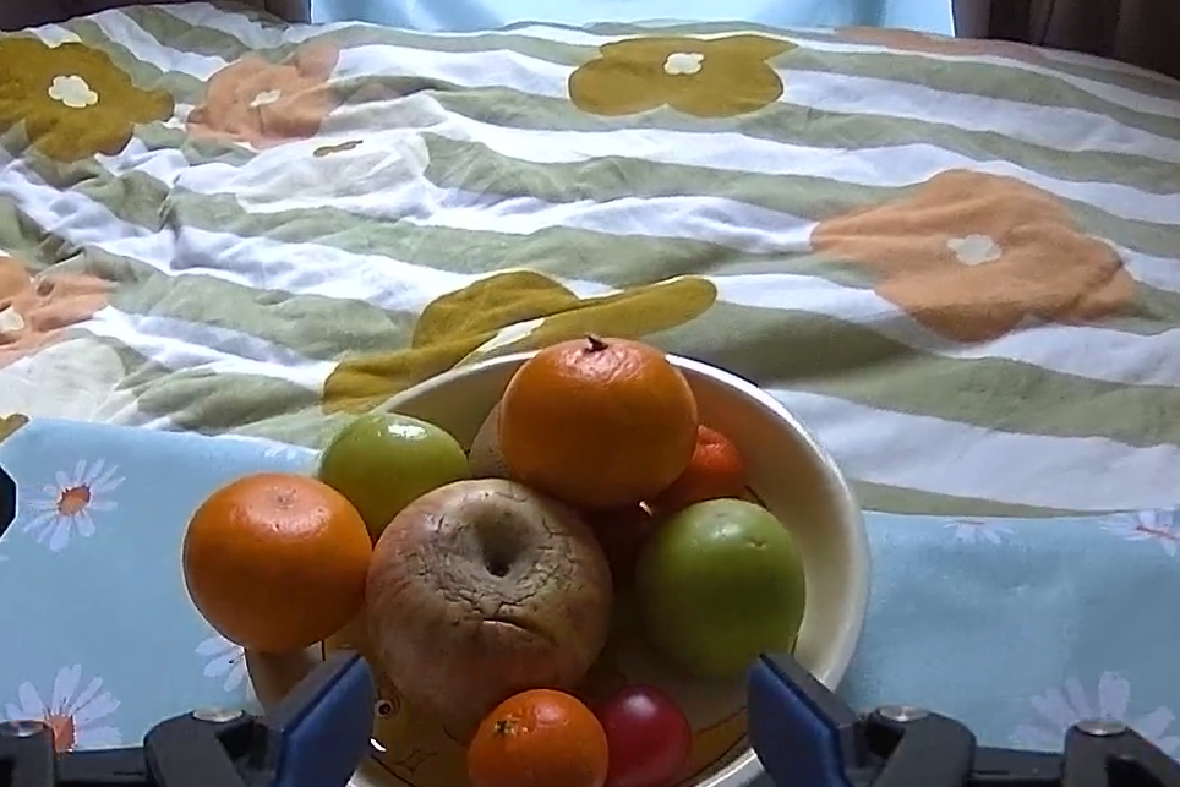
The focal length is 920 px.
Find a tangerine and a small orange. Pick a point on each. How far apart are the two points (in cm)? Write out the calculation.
Tangerine: pixel (600, 416), depth ≈ 26.9 cm
Small orange: pixel (273, 548), depth ≈ 25.2 cm
Offset across the image ≈ 10.1 cm
Depth offset = 26.9 - 25.2 = 1.7 cm
Distance = √(offset across the image² + depth offset²) = √(10.1² + 1.7²) = 10.2 cm
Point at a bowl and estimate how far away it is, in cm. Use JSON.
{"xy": [790, 471], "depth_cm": 30.7}
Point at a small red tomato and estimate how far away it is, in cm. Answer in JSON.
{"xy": [648, 731], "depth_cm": 24.3}
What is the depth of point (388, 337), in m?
0.78
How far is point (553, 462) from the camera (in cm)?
27.2
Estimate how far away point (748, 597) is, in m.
0.25
